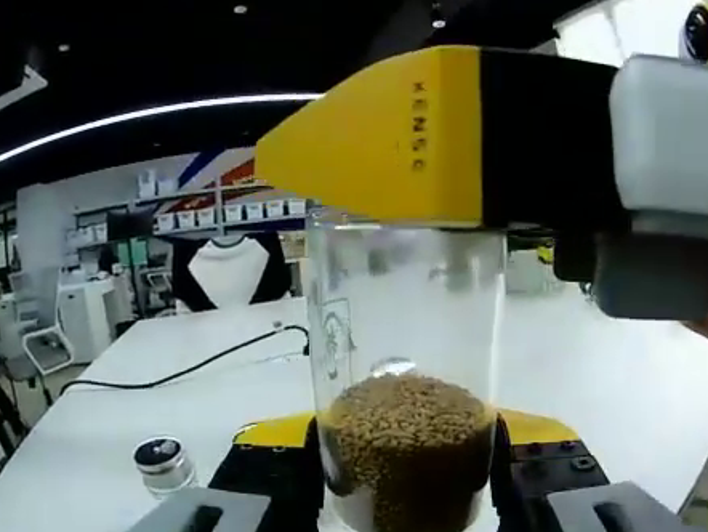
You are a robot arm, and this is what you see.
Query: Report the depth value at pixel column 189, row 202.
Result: It's 4.779 m away.
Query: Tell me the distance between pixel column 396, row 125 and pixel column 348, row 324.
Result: Approximately 0.047 m.
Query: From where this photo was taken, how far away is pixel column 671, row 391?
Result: I'd estimate 0.251 m.
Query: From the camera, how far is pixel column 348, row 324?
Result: Maybe 0.078 m.
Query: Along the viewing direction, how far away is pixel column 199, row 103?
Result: Its depth is about 3.169 m.
